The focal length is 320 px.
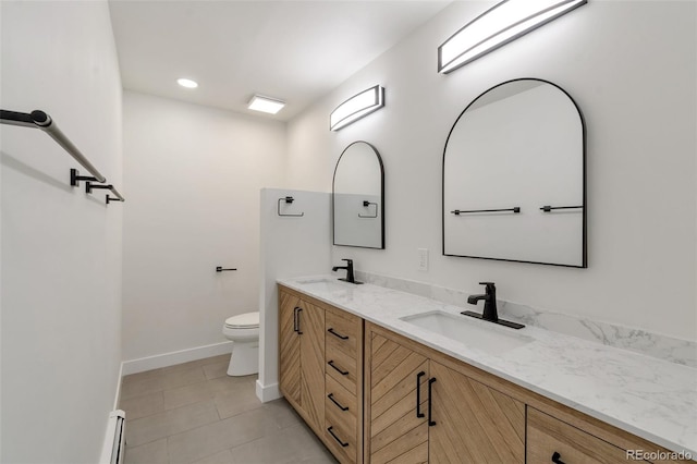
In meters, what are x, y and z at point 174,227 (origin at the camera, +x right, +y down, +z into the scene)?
(-1.73, -0.05, 3.20)

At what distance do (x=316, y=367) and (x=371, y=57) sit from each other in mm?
2253

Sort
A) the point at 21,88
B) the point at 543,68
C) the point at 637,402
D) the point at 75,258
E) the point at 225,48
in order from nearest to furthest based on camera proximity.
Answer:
the point at 21,88 → the point at 637,402 → the point at 75,258 → the point at 543,68 → the point at 225,48

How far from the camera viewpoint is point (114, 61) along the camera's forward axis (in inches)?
87.4

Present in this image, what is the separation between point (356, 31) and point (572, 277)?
1934mm

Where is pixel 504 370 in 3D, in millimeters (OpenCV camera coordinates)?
(470, 418, 966)

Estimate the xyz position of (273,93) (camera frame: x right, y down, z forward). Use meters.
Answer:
(-0.71, -1.33, 3.07)

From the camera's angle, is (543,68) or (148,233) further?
(148,233)

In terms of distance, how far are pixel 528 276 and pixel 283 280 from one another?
172 cm

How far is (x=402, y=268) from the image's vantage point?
2189 mm

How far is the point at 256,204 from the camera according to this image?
366cm

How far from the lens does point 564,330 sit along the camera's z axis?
133cm

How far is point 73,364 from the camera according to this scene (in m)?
1.02

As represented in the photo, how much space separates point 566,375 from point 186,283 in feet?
10.6

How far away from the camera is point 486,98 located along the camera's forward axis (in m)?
1.66

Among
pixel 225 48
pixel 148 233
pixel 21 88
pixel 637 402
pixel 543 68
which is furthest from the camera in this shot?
pixel 148 233

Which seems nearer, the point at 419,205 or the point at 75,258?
the point at 75,258

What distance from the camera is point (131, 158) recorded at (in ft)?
9.84

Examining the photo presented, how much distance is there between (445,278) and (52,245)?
67.4 inches

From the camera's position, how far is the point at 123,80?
2803mm

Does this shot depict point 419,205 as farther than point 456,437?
Yes

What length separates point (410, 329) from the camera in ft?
4.42

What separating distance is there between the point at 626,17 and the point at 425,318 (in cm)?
147
